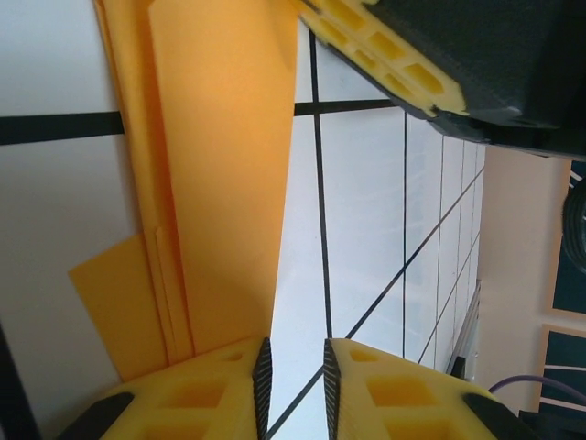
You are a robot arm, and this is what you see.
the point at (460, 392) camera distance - 6 centimeters.
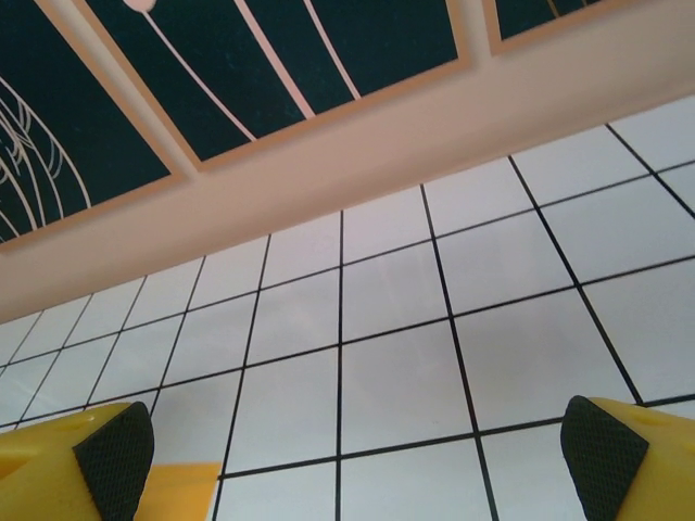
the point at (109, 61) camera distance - 43 centimeters.
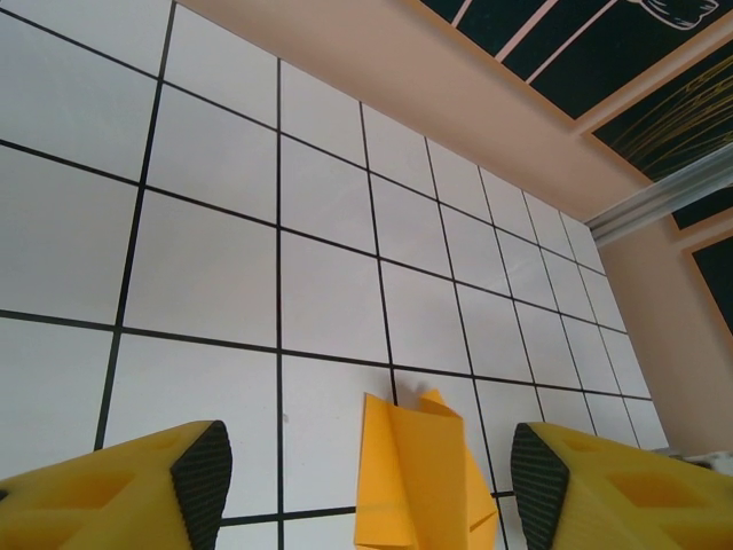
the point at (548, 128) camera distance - 60 centimeters.
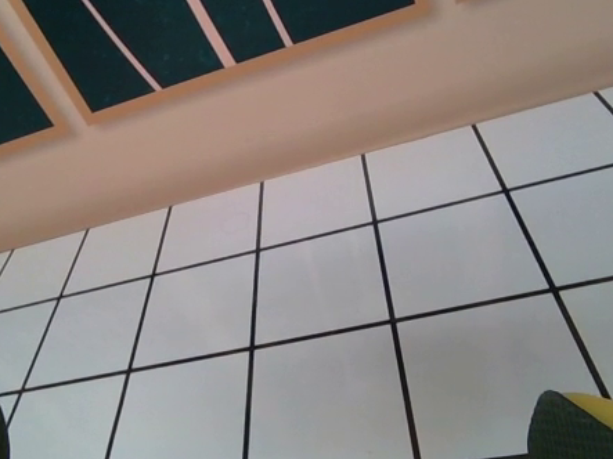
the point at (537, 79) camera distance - 50 centimeters.
